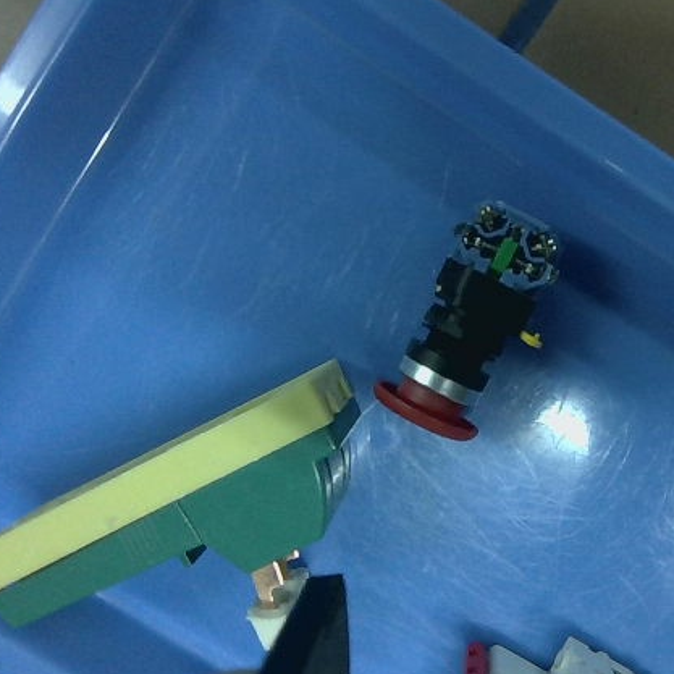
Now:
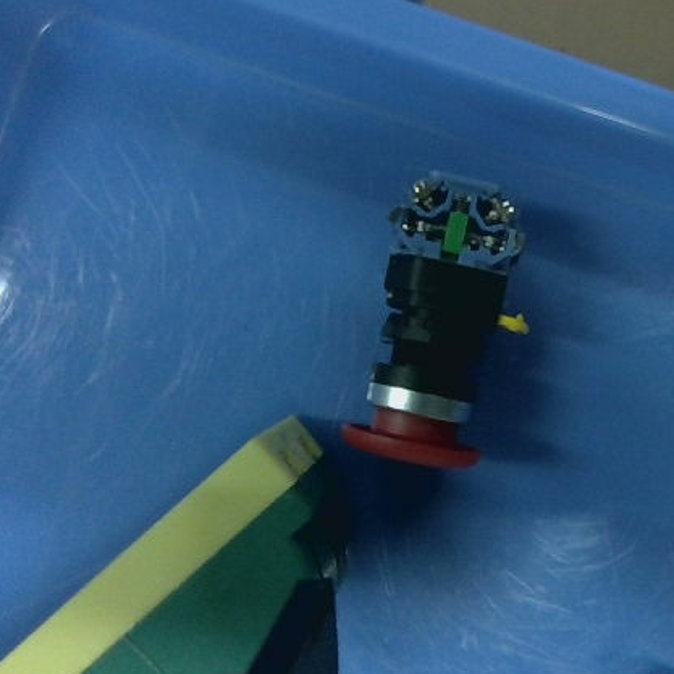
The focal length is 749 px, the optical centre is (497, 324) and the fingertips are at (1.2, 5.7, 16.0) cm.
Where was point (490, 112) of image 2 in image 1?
[559, 158]
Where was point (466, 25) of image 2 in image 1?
[559, 85]
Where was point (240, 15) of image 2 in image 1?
[373, 22]
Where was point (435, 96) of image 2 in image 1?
[517, 132]
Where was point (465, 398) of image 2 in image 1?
[476, 387]
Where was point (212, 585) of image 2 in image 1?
[248, 482]
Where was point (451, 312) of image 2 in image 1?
[483, 320]
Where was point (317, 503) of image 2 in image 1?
[341, 436]
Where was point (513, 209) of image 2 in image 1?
[555, 247]
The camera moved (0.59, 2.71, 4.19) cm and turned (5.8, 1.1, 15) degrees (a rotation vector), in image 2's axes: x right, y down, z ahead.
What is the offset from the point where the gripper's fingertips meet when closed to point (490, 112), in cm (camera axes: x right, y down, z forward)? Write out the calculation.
Match in image 1: (559, 158)
Lens distortion: small
With the camera's turn undone = (559, 158) rotated by (-5.8, -1.1, -15) degrees = (509, 227)
Disparity in y = 227 - 112 = 115 px
Pixels from centre = 227 - 324 = -97 px
Depth = (focal length * move down - pixels from centre * move ahead) / disparity = (749 * 2.71 - (-97) * 4.19) / 115 = (2029.79 - (-406.43)) / 115 = 2436.22 / 115 = 21.2 cm
Right of the camera = (x - centre x) * depth / focal length = (490 - 497) * 21.2 / 749 = -0.2 cm
Down from the camera = (y - centre y) * depth / focal length = (112 - 324) * 21.2 / 749 = -6.0 cm
From the fingertips = (right, down, depth) - fingertips = (-0.2, -6.0, 21.2) - (1.2, 5.7, 16.0) = (-1.4, -11.7, 5.2) cm
If I closed now, would that point be between the fingertips? no
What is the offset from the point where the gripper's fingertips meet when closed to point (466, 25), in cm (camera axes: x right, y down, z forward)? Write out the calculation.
Match in image 1: (559, 85)
Lens distortion: small
With the camera's turn undone = (559, 85) rotated by (-5.8, -1.1, -15) degrees = (491, 160)
Disparity in y = 160 - 25 = 135 px
Pixels from centre = 160 - 324 = -164 px
Depth = (focal length * move down - pixels from centre * move ahead) / disparity = (749 * 2.71 - (-164) * 4.19) / 135 = (2029.79 - (-687.16)) / 135 = 2716.95 / 135 = 20.1 cm
Right of the camera = (x - centre x) * depth / focal length = (466 - 497) * 20.1 / 749 = -0.8 cm
Down from the camera = (y - centre y) * depth / focal length = (25 - 324) * 20.1 / 749 = -8.0 cm
From the fingertips = (right, down, depth) - fingertips = (-0.8, -8.0, 20.1) - (1.2, 5.7, 16.0) = (-2.0, -13.7, 4.1) cm
If I closed now, would that point be between the fingertips? no
